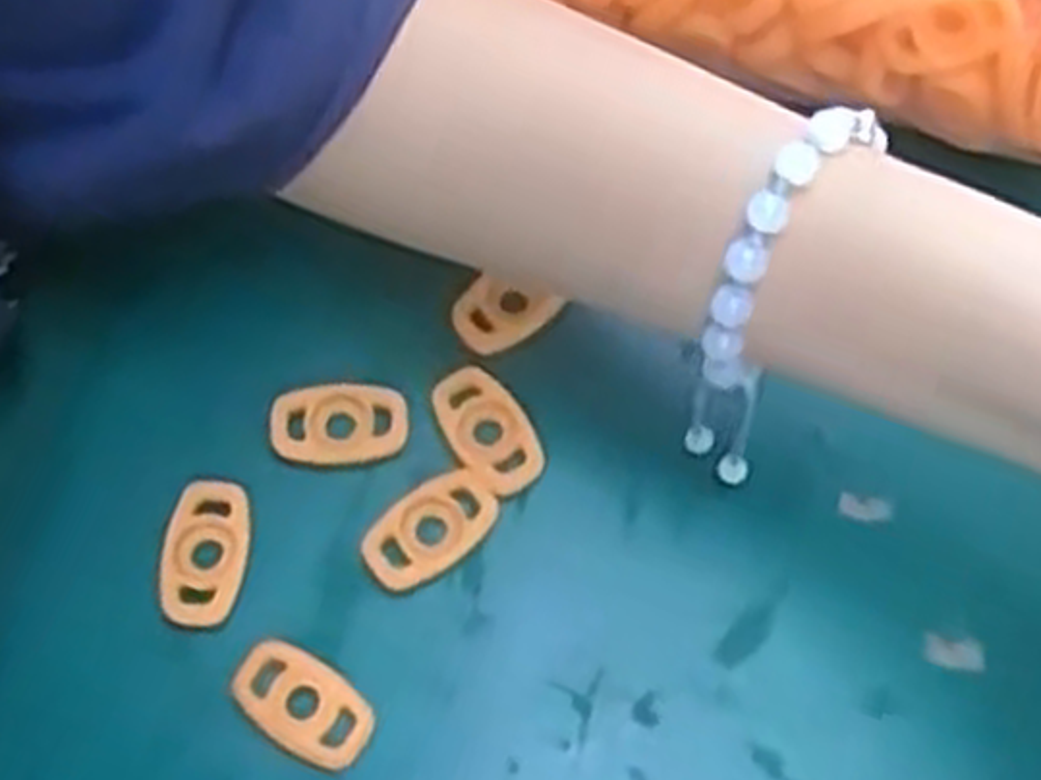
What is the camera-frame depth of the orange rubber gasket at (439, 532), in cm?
35.2
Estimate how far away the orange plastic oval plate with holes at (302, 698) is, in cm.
33.4
